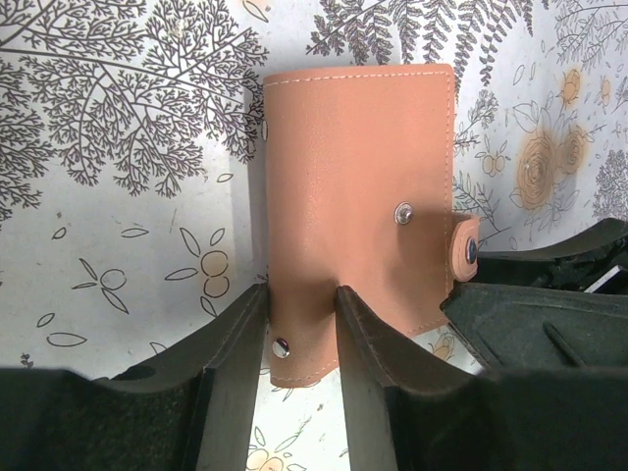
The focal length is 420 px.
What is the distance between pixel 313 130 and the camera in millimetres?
128

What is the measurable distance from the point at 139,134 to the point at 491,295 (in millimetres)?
121

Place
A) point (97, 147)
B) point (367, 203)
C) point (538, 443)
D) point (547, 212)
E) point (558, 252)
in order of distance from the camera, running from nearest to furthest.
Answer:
point (538, 443) → point (97, 147) → point (367, 203) → point (558, 252) → point (547, 212)

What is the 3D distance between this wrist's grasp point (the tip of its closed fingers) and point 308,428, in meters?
0.066

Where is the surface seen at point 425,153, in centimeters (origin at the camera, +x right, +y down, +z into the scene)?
(4.1, -3.0, 15.5)

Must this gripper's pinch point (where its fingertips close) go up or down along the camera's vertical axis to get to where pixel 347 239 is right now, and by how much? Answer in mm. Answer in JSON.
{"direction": "up", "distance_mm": 19}

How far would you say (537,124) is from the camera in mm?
236

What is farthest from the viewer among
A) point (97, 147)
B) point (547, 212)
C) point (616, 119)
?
point (616, 119)

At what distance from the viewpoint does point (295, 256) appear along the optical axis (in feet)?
0.447

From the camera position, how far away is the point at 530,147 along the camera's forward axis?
0.772ft

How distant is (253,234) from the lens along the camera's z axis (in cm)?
14.7

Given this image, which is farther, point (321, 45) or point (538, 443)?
point (321, 45)

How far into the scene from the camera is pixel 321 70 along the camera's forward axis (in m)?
0.125

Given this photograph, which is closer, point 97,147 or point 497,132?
point 97,147

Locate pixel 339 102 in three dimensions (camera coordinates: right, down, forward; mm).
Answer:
(8, -41, 130)

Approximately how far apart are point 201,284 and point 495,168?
16.2 cm

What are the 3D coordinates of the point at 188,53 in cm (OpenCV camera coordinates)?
(-3.7, -5.4, 12.4)

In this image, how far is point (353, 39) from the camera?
0.157 m

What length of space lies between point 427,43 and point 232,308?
0.452 feet

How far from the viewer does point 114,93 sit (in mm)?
115

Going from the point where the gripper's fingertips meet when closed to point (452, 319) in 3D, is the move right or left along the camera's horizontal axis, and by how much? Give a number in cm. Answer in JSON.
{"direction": "right", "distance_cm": 5.2}

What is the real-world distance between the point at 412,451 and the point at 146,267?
0.098m

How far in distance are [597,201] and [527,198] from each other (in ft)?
0.298

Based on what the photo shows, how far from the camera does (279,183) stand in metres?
0.132

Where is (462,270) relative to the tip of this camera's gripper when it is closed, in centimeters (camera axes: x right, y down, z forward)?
(6.1, -0.7, 1.0)

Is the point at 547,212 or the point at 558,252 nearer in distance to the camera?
the point at 558,252

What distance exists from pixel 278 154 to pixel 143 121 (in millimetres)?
40
